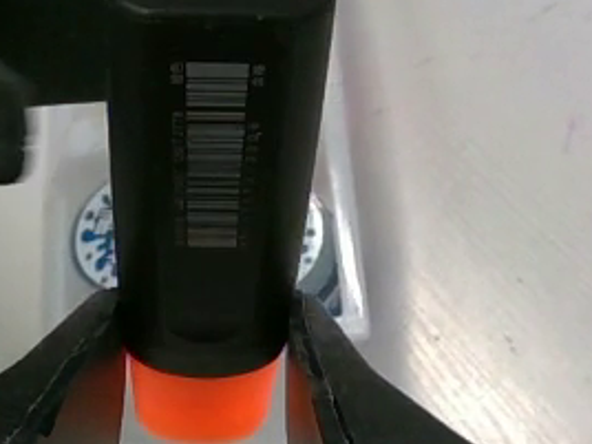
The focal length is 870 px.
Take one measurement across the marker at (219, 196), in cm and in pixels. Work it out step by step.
Real span: about 2.4 cm
Endpoints: (113, 196), (308, 196)
Span in pixels = 308 - 113 = 195 px
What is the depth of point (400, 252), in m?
0.442
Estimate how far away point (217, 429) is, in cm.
14.3
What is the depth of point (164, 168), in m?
0.100
